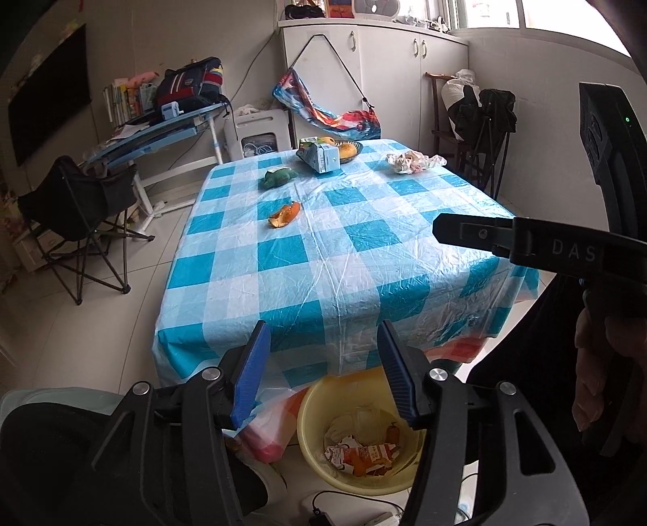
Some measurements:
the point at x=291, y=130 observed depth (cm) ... 126
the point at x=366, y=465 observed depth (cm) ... 35
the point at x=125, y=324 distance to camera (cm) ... 73
